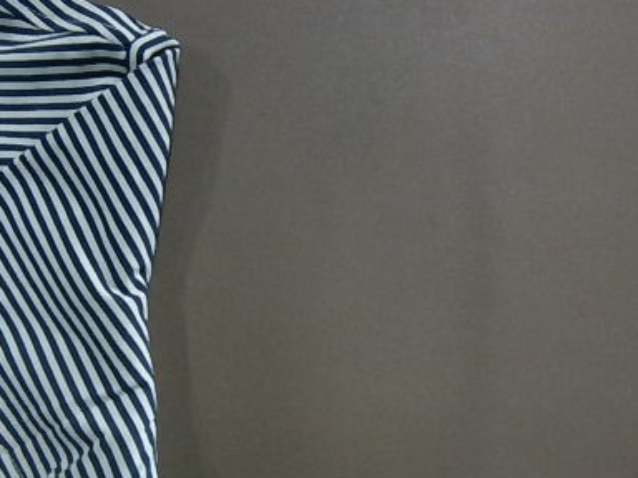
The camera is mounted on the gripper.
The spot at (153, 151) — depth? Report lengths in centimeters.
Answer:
31.2
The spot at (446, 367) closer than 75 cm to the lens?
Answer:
Yes
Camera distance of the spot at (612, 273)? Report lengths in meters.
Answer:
0.313
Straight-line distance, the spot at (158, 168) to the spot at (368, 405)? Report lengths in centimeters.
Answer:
12.9
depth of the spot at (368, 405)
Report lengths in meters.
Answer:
0.309
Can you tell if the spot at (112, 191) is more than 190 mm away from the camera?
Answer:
Yes
